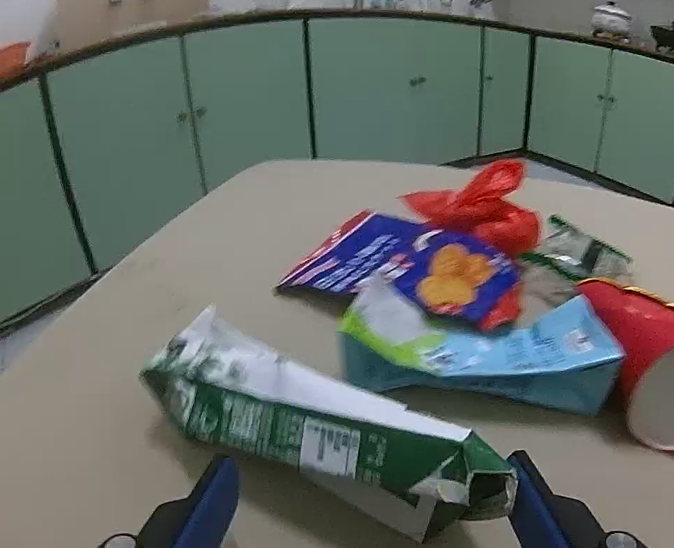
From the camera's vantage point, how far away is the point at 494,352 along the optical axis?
0.560ft

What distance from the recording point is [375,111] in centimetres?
161.0

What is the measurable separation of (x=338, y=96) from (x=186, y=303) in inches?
56.07

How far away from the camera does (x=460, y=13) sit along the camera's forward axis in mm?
2161

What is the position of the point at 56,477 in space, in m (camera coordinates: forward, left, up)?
(0.144, 0.126, -0.082)

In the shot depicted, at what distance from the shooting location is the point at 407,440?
103mm

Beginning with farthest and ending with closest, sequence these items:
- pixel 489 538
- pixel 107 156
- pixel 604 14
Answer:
pixel 604 14, pixel 107 156, pixel 489 538

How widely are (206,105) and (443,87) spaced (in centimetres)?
102.6

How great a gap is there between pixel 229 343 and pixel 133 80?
4.140 feet

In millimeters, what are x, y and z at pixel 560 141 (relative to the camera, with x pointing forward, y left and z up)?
(2000, -1153, 745)

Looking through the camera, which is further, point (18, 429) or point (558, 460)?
point (18, 429)

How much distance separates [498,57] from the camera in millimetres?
1825

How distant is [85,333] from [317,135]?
1.405 m

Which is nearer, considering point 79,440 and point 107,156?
point 79,440

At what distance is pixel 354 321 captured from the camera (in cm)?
16.8

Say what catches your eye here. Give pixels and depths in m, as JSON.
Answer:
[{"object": "red paper cup", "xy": [662, 364], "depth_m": 0.124}, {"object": "green-and-white carton", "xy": [299, 420], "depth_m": 0.120}, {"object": "red plastic bag", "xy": [475, 209], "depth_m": 0.247}, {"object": "light blue carton", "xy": [482, 357], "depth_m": 0.168}, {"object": "blue snack bag", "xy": [426, 272], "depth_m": 0.220}]

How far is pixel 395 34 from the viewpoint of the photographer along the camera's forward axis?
58.77 inches

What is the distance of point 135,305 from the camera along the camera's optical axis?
0.831 ft
